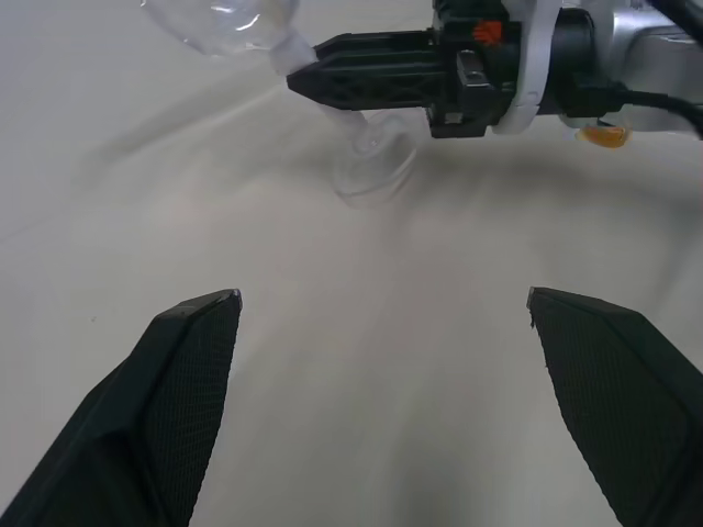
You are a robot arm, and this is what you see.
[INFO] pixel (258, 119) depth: 31.1 cm.
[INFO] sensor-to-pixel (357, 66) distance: 18.8 cm.
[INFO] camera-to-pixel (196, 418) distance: 7.4 cm.
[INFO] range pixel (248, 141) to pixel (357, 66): 12.8 cm.
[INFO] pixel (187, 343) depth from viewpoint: 7.1 cm.
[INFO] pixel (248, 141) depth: 29.3 cm.
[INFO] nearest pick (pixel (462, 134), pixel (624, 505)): Pixel (624, 505).
